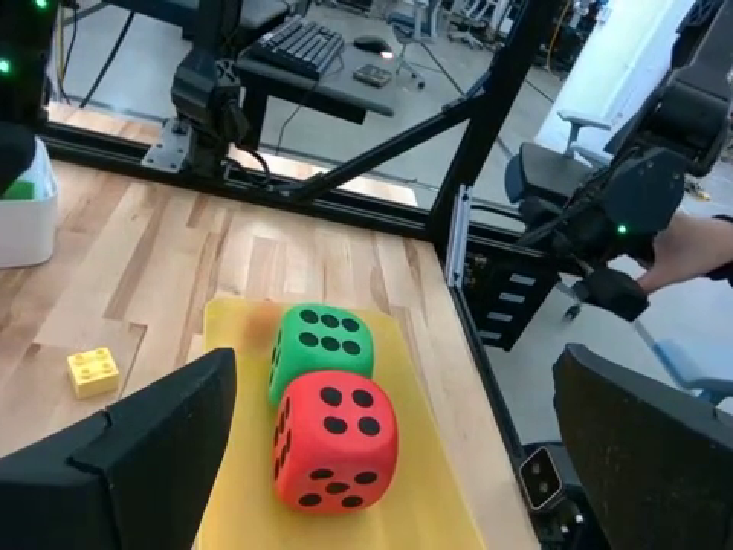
From the hand's current position, the green die seen at 322,344 is to the left.
From the fingertips, the distance to the flat yellow tray seen at 228,330 comes to 38.5cm.
Relative to the end effector, the pink die seen at 335,440 falls on the left.
For the fingertips to be even with the pink die seen at 335,440, the arm must advance 18.6cm.
